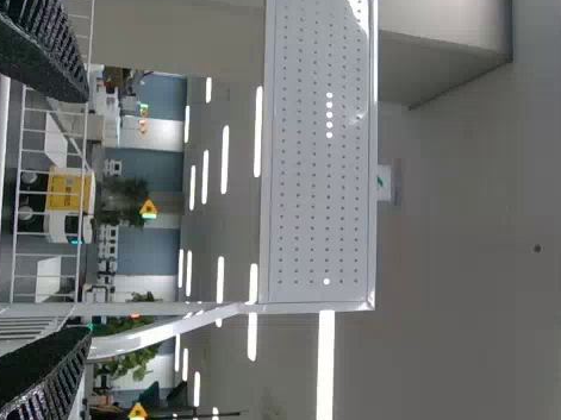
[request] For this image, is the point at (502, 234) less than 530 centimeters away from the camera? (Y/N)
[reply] Y.
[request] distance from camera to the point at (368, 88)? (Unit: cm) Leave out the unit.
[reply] 76.0
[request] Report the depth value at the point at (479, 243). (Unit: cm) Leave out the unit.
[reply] 226.4
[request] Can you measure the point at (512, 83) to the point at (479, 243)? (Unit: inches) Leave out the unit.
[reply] 29.5
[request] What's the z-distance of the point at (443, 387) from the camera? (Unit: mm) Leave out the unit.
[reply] 2475
